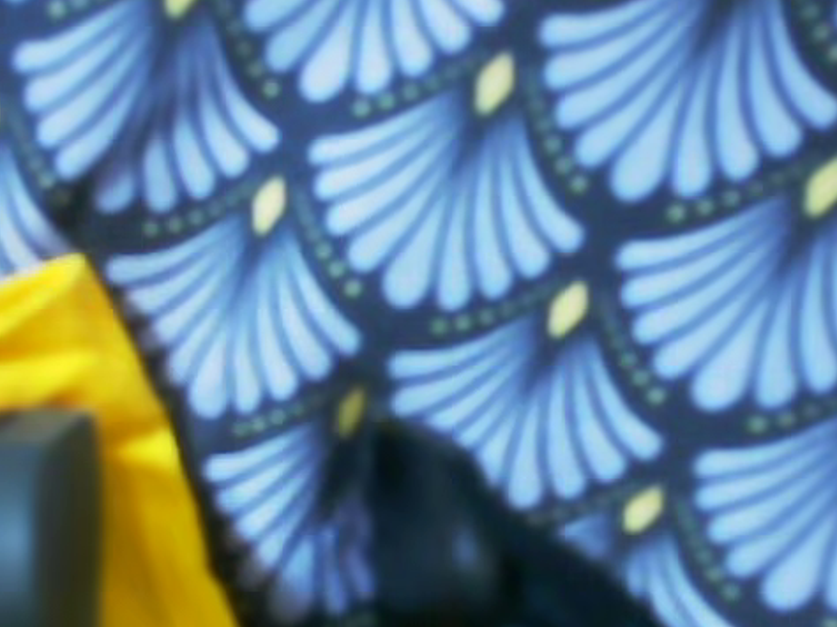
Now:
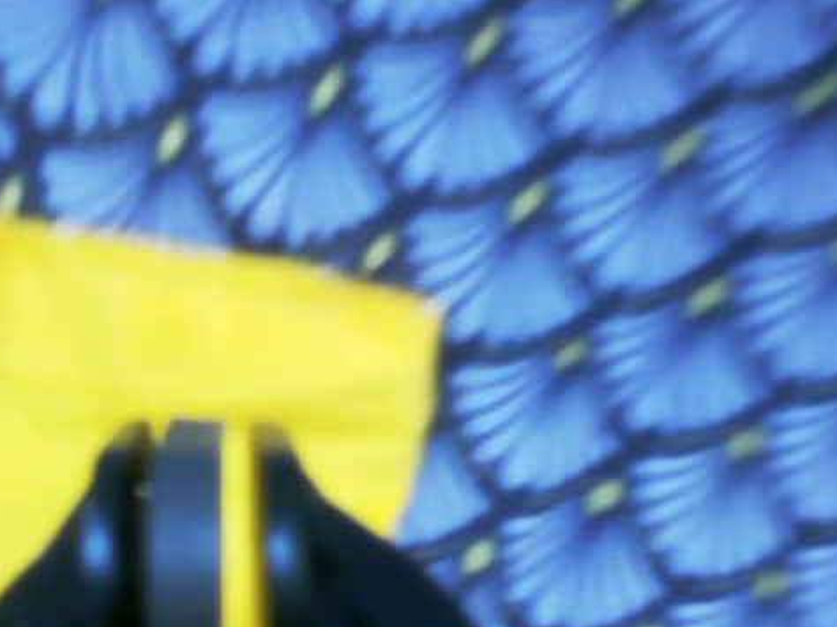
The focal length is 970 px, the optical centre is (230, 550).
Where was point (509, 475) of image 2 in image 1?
out of view
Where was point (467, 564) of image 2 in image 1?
out of view
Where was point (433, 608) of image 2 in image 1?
on the gripper
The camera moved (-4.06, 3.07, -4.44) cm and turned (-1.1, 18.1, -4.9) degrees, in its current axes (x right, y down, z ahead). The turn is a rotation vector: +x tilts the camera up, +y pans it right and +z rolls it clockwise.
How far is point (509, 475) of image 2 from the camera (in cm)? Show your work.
Same point in image 1: out of view, so can't triangulate
Estimated depth ≈ 16.6 cm
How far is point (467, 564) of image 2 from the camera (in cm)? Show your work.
Same point in image 1: out of view, so can't triangulate
Estimated depth ≈ 16.7 cm
